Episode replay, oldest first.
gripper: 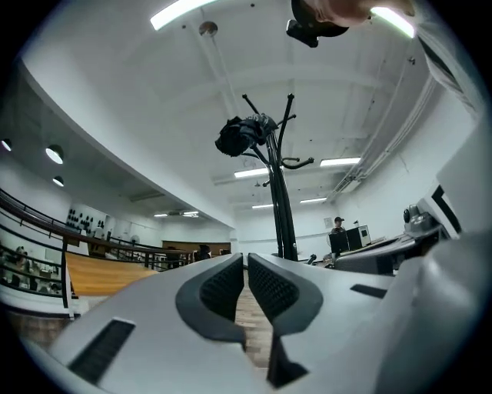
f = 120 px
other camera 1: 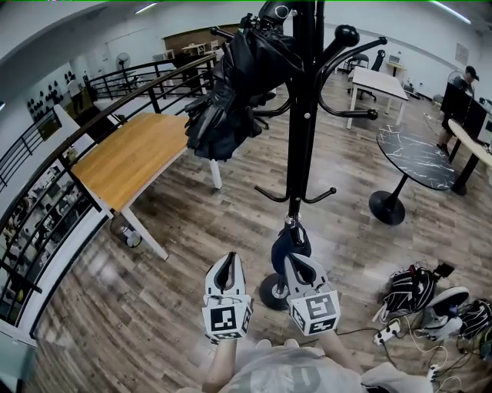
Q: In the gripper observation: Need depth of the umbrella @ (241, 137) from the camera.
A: ~25 cm
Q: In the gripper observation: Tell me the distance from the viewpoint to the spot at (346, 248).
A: ~200 cm
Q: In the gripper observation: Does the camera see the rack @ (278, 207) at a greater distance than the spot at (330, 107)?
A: nope
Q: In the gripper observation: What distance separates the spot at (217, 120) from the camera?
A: ~240 cm
